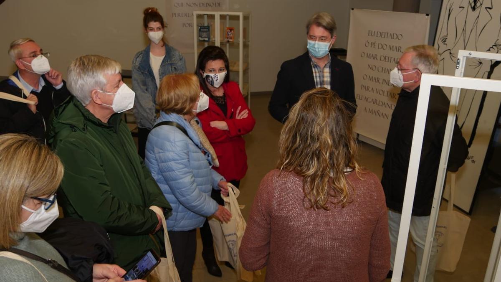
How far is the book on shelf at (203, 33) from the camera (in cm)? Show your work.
Opposite edges: (204, 25), (204, 41)
Real size ≈ 24.0 cm
Apparent size = 41 - 25 = 16 px
Focal length ≈ 410 px
Depth = focal length · real size / apparent size = 410 · 24.0 / 16 = 615.0 cm
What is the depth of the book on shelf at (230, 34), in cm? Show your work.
Opposite edges: (229, 26), (229, 41)
Real size ≈ 22.1 cm
Apparent size = 41 - 26 = 15 px
Depth = focal length · real size / apparent size = 410 · 22.1 / 15 = 604.1 cm
